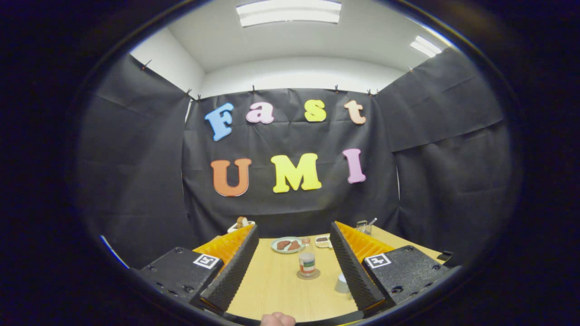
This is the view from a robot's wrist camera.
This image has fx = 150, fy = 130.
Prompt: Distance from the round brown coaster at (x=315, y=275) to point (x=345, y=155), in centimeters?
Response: 107.0 centimeters

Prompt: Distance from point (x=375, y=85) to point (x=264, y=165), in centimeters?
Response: 192.3 centimeters

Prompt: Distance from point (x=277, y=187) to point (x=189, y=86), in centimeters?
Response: 175.7 centimeters

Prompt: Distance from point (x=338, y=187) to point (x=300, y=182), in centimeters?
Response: 31.7 centimeters

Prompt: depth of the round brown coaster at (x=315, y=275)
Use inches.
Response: 18.1 inches

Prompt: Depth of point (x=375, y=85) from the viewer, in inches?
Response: 59.7 inches

